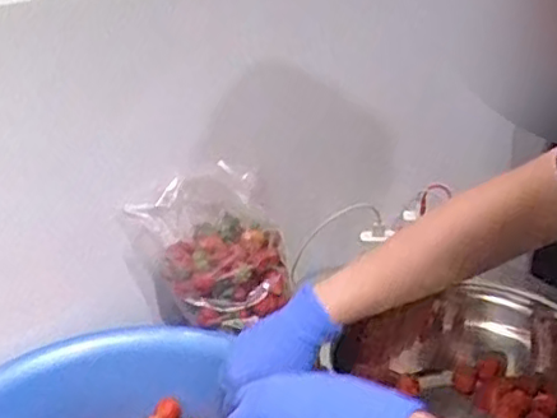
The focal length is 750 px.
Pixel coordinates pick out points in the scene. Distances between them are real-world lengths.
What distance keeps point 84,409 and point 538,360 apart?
0.478 m

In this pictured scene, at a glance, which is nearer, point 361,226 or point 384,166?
point 361,226

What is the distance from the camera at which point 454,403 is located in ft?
2.729

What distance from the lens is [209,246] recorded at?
801mm

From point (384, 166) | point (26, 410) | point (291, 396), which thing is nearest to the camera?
point (291, 396)

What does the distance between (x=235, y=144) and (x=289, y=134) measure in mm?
130

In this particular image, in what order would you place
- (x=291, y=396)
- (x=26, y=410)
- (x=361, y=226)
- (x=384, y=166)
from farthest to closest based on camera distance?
1. (x=384, y=166)
2. (x=361, y=226)
3. (x=26, y=410)
4. (x=291, y=396)

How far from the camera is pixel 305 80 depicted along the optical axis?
3.077ft

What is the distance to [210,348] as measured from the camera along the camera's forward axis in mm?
782

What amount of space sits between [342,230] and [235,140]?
0.318 meters

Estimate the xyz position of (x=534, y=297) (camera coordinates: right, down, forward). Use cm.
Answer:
(27.6, 9.5, 82.3)

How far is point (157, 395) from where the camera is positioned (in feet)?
2.568

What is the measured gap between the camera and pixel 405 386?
2.744ft

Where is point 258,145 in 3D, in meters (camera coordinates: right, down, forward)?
(-0.033, -0.102, 1.214)

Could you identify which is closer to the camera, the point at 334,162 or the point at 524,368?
the point at 524,368

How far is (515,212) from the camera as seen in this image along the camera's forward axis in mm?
686

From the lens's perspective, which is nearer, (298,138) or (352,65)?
(352,65)

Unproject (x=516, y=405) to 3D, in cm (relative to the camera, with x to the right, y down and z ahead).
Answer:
(24.1, 19.9, 77.1)

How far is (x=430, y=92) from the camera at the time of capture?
0.763 meters

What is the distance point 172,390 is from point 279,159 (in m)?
0.540

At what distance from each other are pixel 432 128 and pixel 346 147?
211mm

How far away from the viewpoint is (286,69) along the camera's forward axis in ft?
3.077

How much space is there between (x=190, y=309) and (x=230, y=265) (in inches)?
2.48
